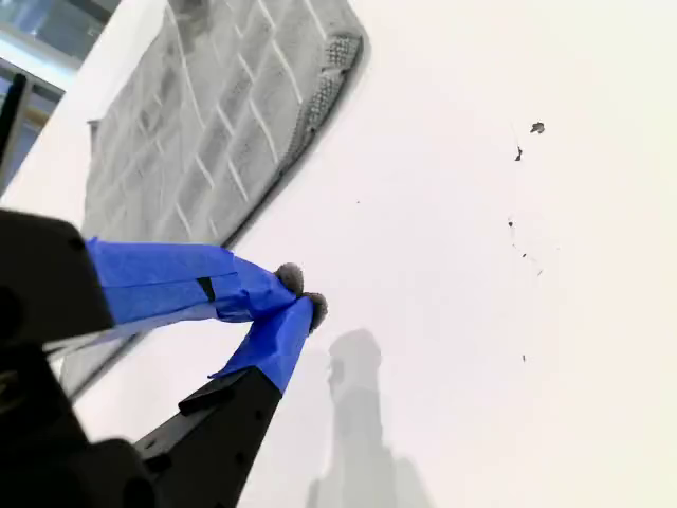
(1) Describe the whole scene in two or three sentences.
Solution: A black gripper with blue tape on its fingers reaches over a white surface. A grey cloth with a pattern of pale lines lies at the upper left, and a few small dark specks are scattered on the right. The gripper casts a soft shadow on the surface.
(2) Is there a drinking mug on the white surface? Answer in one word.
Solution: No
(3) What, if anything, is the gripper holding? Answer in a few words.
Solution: Nothing, its fingertips are empty
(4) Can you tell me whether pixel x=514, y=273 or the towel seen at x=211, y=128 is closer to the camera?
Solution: pixel x=514, y=273
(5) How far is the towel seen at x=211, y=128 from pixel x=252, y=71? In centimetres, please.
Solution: 4.8
